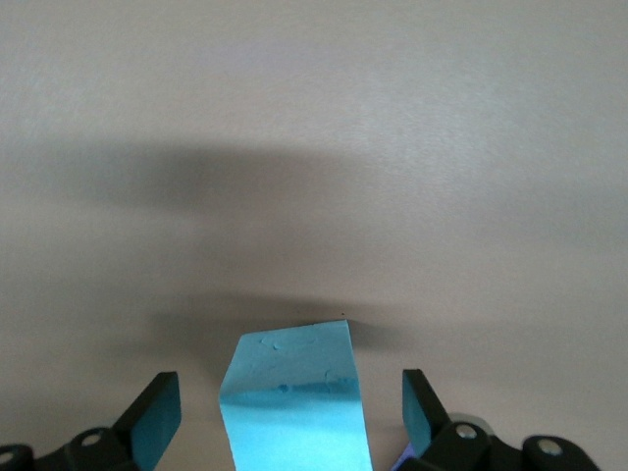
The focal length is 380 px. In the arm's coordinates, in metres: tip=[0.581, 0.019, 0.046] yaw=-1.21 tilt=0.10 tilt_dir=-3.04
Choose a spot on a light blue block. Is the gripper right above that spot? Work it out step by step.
Light blue block: at (290, 401)
Where the gripper would land: (291, 375)
Offset right in the image ≈ 0.001 m
Offset up in the image ≈ -0.006 m
Image right, in the arm's axes = (cos(yaw), sin(yaw)) = (cos(-1.21), sin(-1.21)) = (0.353, -0.936)
Image up, in the arm's axes = (-sin(yaw), cos(yaw)) = (0.936, 0.353)
Move = offset right × image right + offset up × image up = 0.001 × (0.353, -0.936) + (-0.006) × (0.936, 0.353) = (-0.005, -0.003) m
Target = tip + move = (0.581, 0.019) + (-0.005, -0.003) = (0.576, 0.016) m
Distance to move = √((-0.005)² + (-0.003)²) = 0.006 m
Lined up (within 0.02 m)? 0.006 < 0.02, so yes
